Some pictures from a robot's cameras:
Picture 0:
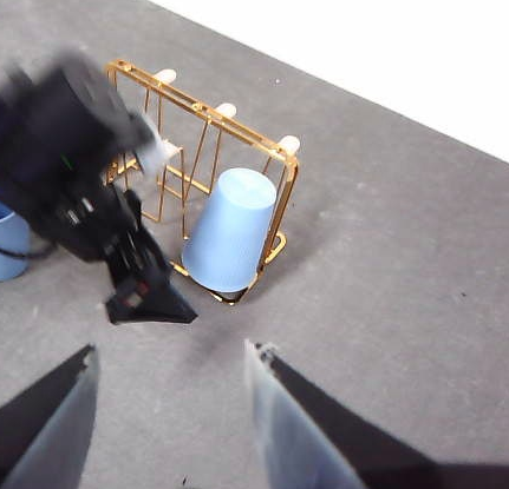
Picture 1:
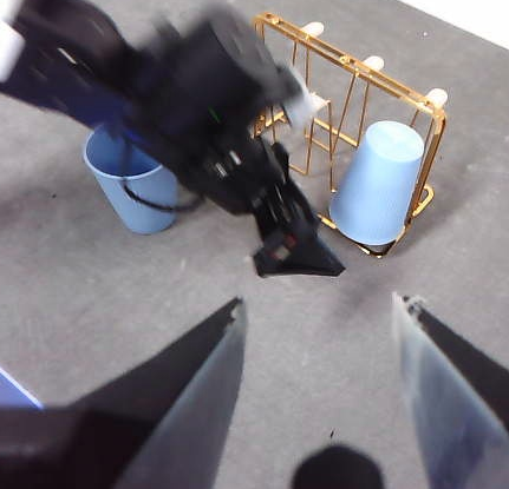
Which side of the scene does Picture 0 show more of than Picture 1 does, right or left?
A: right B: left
A
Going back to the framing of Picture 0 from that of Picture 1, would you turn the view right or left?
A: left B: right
B
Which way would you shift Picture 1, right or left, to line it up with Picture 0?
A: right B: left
B
